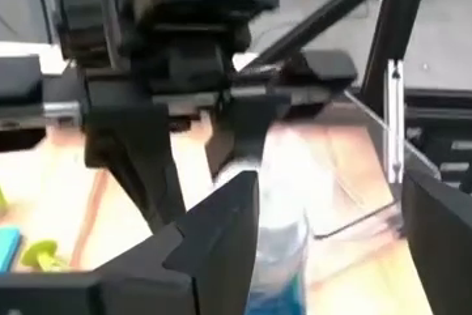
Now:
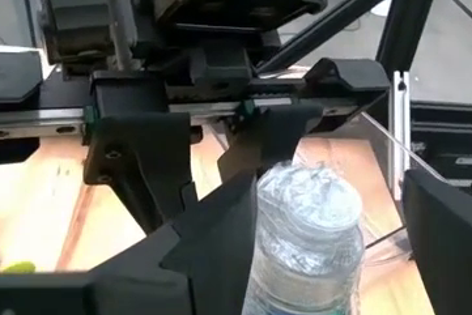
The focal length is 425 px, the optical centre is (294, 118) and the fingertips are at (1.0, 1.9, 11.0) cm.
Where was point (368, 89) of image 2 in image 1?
[336, 78]
